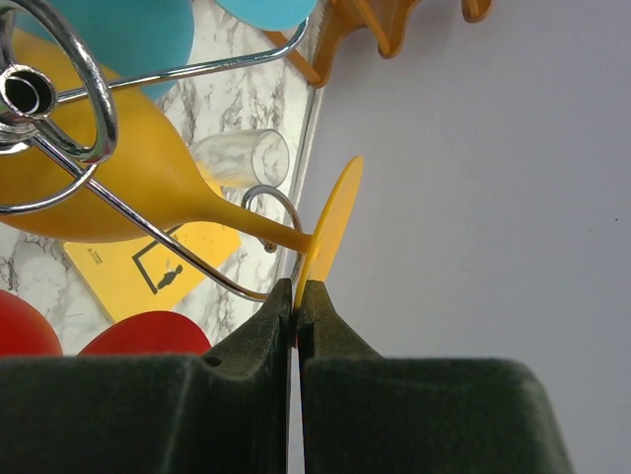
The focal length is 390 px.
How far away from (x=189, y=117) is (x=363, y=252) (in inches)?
13.64

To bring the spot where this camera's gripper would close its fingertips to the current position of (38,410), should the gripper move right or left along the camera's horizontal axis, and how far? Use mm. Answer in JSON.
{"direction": "left", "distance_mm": 16}

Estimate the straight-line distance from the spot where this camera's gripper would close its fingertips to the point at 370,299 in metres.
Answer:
0.514

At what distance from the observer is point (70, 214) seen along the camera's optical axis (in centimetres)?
13.1

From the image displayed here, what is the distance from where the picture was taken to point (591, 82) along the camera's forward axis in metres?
0.532

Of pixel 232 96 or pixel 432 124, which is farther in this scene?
pixel 432 124

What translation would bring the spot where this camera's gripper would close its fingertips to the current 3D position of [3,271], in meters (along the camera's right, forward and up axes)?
(-0.292, 0.215, -0.012)

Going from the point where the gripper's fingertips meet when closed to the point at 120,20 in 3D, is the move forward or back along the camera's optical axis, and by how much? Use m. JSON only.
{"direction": "forward", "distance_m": 0.039}

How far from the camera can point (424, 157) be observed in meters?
0.641

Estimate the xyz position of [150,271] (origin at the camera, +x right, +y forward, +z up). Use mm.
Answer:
(-207, 479, -40)

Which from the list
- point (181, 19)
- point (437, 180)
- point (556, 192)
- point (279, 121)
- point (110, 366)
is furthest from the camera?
point (279, 121)

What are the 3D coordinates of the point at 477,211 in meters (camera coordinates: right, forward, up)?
(0.242, 0.583, 0.041)

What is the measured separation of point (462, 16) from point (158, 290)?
646 millimetres

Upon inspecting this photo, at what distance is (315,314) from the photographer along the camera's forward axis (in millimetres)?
105

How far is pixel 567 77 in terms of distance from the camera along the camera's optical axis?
1.800 ft

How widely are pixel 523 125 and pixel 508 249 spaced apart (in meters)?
0.185

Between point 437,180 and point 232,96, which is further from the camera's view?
point 437,180

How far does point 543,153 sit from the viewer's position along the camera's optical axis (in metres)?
0.548

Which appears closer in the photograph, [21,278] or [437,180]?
[21,278]

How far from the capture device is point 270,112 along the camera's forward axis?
2.146 ft

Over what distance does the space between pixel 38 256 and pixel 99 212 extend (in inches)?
12.90

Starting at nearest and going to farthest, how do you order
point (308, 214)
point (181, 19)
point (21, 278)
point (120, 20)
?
point (120, 20)
point (181, 19)
point (21, 278)
point (308, 214)

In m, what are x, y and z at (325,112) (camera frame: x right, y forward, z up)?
(0.017, 0.761, 0.248)

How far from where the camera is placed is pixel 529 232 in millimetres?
541

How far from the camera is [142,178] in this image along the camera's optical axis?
0.138 meters

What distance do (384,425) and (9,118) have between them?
0.108 m

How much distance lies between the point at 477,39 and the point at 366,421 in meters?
0.732
